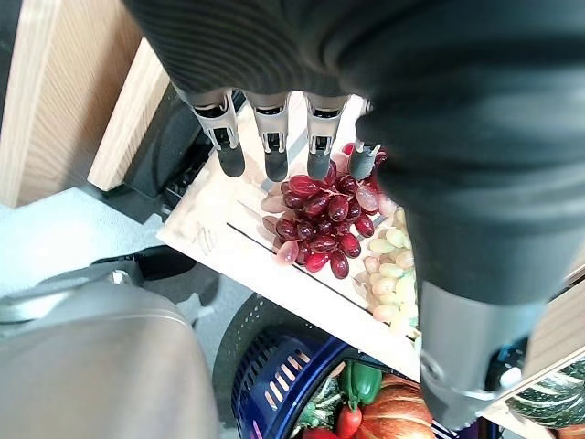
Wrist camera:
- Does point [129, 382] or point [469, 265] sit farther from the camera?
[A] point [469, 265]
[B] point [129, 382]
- [B] point [129, 382]
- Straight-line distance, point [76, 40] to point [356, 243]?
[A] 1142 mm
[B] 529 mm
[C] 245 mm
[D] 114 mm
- [C] 245 mm
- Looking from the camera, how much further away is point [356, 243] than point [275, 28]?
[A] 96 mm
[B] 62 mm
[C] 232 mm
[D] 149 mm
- [C] 232 mm
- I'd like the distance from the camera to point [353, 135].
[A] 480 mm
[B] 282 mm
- [B] 282 mm
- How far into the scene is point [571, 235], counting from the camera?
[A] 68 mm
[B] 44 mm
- [B] 44 mm
